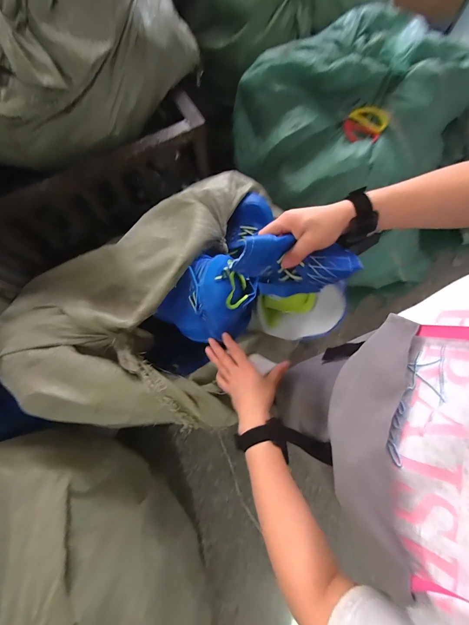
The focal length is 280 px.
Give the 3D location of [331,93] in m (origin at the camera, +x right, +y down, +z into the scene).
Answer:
(0.271, -0.613, 0.777)

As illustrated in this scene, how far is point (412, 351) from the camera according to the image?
0.776 feet

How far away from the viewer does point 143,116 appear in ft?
2.453

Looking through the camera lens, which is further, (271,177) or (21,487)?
(271,177)

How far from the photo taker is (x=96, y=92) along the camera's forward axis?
2.072ft

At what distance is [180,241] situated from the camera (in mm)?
611

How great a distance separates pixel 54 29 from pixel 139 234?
1.357ft

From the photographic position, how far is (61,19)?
541mm

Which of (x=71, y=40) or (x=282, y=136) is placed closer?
(x=71, y=40)

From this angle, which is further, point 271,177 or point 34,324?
point 271,177

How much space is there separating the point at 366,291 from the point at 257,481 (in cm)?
124.8

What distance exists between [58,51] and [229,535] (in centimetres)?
158.3

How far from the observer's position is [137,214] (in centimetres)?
98.9

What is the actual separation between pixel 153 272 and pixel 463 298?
547 millimetres

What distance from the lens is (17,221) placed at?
706mm

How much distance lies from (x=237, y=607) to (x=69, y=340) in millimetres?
1359

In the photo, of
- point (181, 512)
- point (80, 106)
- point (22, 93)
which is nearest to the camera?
point (22, 93)

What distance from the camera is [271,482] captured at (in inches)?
13.94

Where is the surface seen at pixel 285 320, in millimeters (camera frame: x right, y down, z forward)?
(99, 15, 533)

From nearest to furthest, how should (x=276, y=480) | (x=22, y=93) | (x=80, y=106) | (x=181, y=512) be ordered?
(x=276, y=480) < (x=22, y=93) < (x=80, y=106) < (x=181, y=512)

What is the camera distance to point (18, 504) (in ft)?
1.836

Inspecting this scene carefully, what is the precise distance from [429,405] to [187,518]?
1.166m

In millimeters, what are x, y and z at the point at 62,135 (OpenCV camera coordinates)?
(-413, -425, 666)
